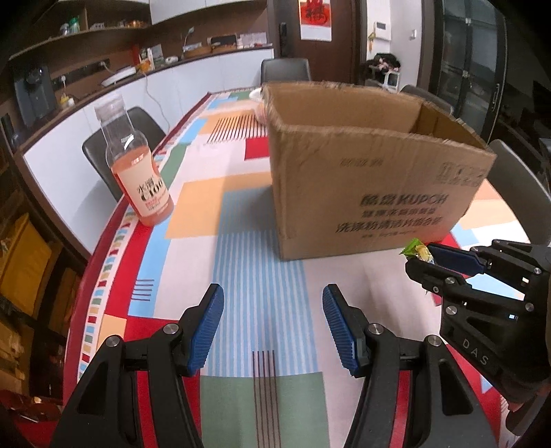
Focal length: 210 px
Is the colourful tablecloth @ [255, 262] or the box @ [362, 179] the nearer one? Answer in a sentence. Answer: The box is nearer.
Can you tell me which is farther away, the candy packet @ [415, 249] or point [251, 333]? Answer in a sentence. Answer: My answer is point [251, 333].
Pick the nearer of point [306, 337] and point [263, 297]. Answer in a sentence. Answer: It looks like point [306, 337] is nearer.
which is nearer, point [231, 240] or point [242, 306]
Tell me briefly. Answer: Closer: point [242, 306]
